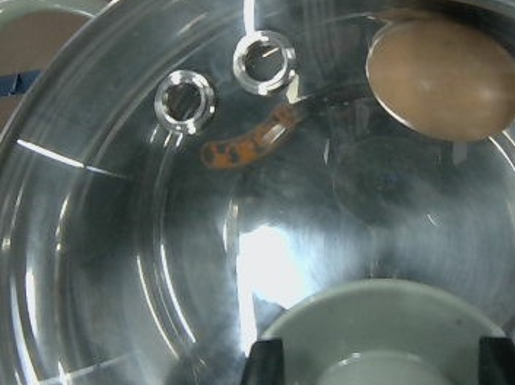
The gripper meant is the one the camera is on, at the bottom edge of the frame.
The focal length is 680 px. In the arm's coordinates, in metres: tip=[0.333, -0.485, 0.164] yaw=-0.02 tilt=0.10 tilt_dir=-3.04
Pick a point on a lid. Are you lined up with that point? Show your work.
Lid: at (283, 124)
Going straight down, the gripper lands at: (379, 376)
Error right in the image: about -0.041 m
Error up in the image: about 0.048 m
Image right, in the arm's axes = (cos(yaw), sin(yaw)) = (cos(-0.02), sin(-0.02)) = (1.000, -0.020)
Image up, in the arm's axes = (-sin(yaw), cos(yaw)) = (0.020, 1.000)
Move = error right * image right + error up * image up = -0.041 * (1.000, -0.020) + 0.048 * (0.020, 1.000) = (-0.040, 0.049) m
Target = tip + move = (0.333, -0.485) + (-0.040, 0.049) = (0.293, -0.436) m
Length of the move = sqrt((-0.040)^2 + 0.049^2) = 0.063 m
Lined up (within 0.02 m)? 0.063 >= 0.02, so no
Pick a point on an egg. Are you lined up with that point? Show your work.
Egg: at (438, 73)
Going straight down, the gripper lands at: (379, 376)
Error right in the image: about 0.019 m
Error up in the image: about 0.068 m
Image right, in the arm's axes = (cos(yaw), sin(yaw)) = (cos(-0.02), sin(-0.02)) = (1.000, -0.020)
Image up, in the arm's axes = (-sin(yaw), cos(yaw)) = (0.020, 1.000)
Move = error right * image right + error up * image up = 0.019 * (1.000, -0.020) + 0.068 * (0.020, 1.000) = (0.020, 0.068) m
Target = tip + move = (0.333, -0.485) + (0.020, 0.068) = (0.353, -0.417) m
Length of the move = sqrt(0.020^2 + 0.068^2) = 0.071 m
Lined up (within 0.02 m)? 0.071 >= 0.02, so no
